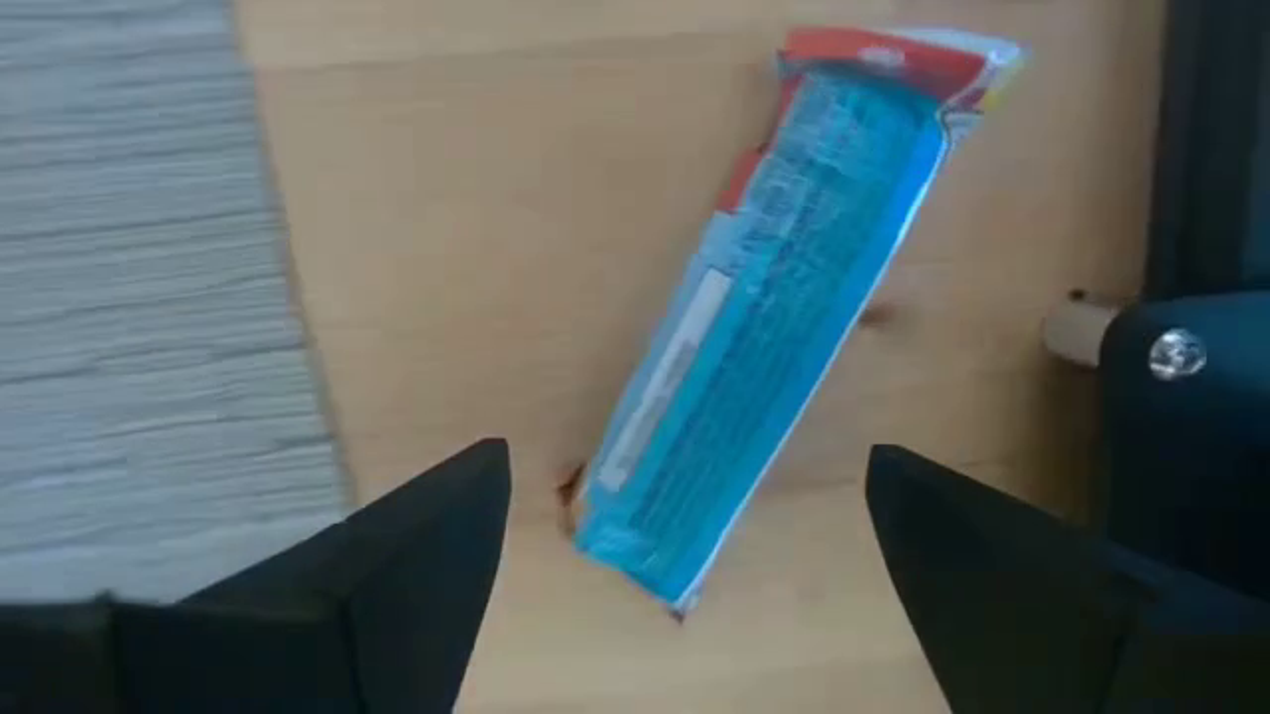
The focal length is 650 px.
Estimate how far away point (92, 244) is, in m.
0.121
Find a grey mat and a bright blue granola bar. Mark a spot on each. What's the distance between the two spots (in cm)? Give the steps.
Grey mat: pixel (137, 258), depth: about 12.2 cm
Bright blue granola bar: pixel (782, 298), depth: about 11.4 cm
Offset across the image: about 12.1 cm
Depth offset = 12.2 - 11.4 = 0.8 cm
Straight-line distance = sqrt(offset across the image^2 + depth offset^2) = sqrt(12.1^2 + 0.8^2) = 12.1 cm
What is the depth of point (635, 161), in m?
0.122
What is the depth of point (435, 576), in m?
0.069
